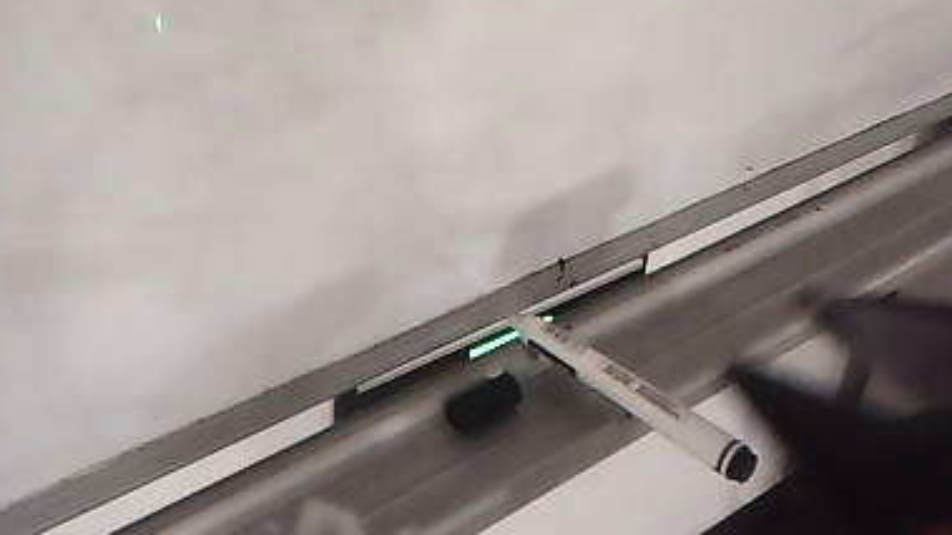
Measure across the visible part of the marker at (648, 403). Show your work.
Actual span: about 11.9 cm
Opposite edges: (516, 316), (751, 471)
Span in pixels = sqrt((751 - 516)^2 + (471 - 316)^2) = 282 px
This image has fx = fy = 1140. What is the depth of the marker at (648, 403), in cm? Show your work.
Depth = focal length * actual span / span in pixels = 1140 * 11.9 / 282 = 48.1 cm
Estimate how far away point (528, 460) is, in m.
0.47
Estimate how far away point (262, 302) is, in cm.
41.9
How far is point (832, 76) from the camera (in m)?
0.61
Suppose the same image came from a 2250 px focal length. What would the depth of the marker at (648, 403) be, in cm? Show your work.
Depth = focal length * actual span / span in pixels = 2250 * 11.9 / 282 = 94.9 cm
